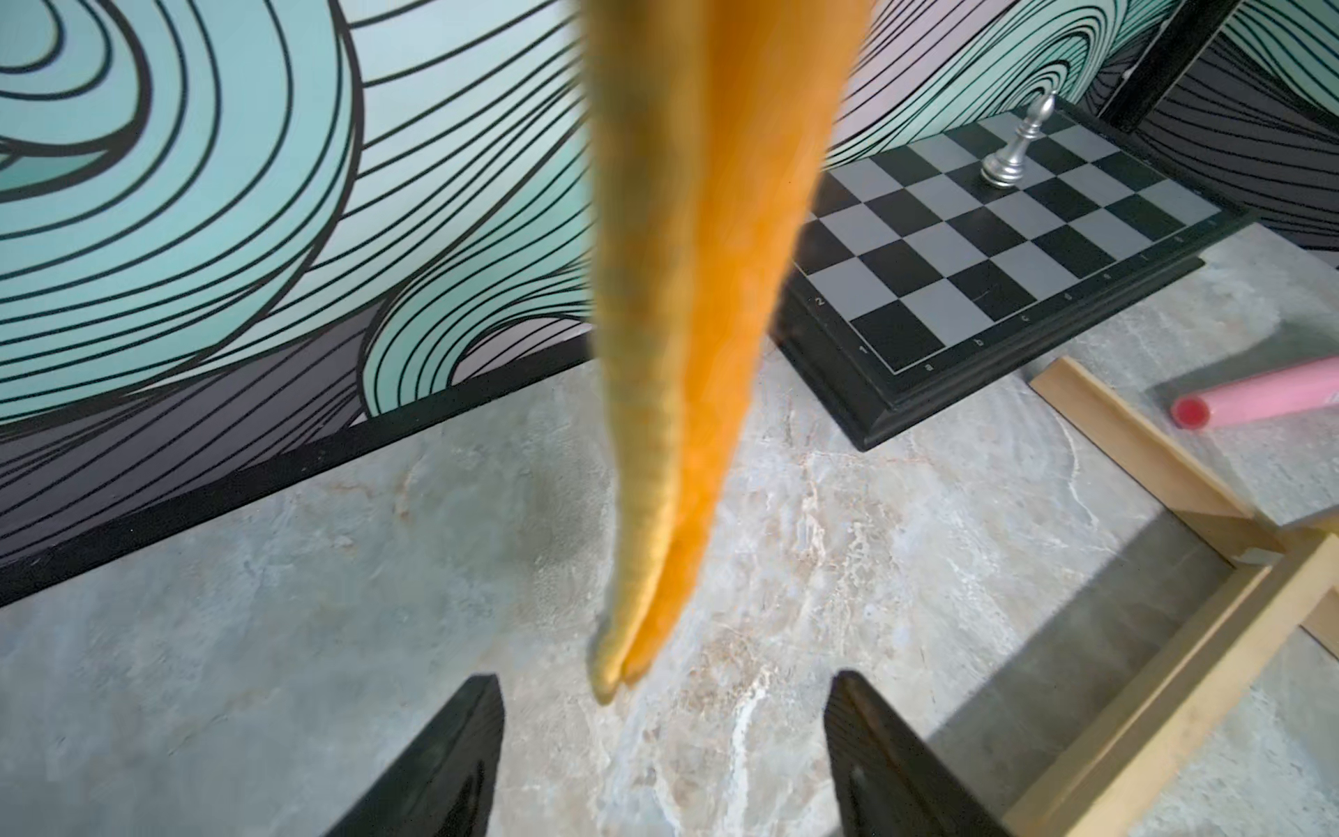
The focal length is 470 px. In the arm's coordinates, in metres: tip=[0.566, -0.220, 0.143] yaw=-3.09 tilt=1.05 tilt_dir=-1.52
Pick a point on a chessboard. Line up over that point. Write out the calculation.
Chessboard: at (950, 274)
Going straight down, the gripper lands at: (658, 725)
Gap right in the picture ~ 0.185 m
Gap up in the picture ~ 0.228 m
Picture right, in the arm's axes = (cos(yaw), sin(yaw)) = (cos(-3.09), sin(-3.09)) = (-0.999, -0.052)
Picture up, in the arm's axes = (-sin(yaw), cos(yaw)) = (0.052, -0.999)
Move = gap right * picture right + gap up * picture up = 0.185 * (-0.999, -0.052) + 0.228 * (0.052, -0.999) = (-0.173, -0.237) m
Goal = tip + move = (0.566, -0.220) + (-0.173, -0.237) = (0.393, -0.457) m
Distance to move = sqrt((-0.173)**2 + (-0.237)**2) = 0.293 m
Lined up to begin with (within 0.02 m)? 0.293 >= 0.02, so no
